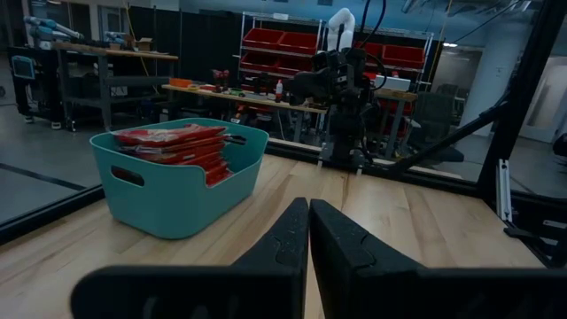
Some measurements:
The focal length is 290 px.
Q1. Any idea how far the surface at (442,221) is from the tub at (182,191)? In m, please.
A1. 0.5 m.

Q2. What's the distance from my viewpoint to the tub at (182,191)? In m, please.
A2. 0.4 m.

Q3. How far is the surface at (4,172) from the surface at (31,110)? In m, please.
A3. 1.6 m.

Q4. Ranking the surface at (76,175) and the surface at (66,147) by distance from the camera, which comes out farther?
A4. The surface at (66,147).

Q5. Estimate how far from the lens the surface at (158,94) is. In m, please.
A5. 3.9 m.

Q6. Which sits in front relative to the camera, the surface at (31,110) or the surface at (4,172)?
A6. The surface at (4,172).

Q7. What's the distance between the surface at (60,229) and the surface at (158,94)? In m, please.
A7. 3.9 m.

